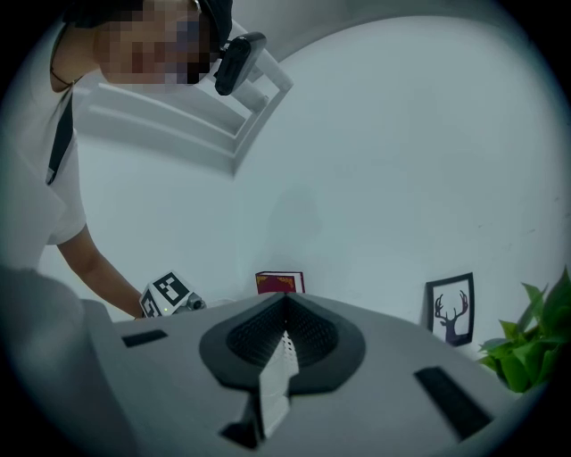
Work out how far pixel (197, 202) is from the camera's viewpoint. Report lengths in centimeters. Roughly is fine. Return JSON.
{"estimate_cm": 54}
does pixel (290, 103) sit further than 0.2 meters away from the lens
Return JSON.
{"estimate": true}
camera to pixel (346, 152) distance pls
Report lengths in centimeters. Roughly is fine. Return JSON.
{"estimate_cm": 38}
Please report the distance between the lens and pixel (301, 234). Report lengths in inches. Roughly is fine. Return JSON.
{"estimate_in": 18}
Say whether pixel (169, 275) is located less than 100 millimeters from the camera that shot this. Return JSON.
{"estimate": false}
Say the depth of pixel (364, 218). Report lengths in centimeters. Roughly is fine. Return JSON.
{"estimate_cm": 35}
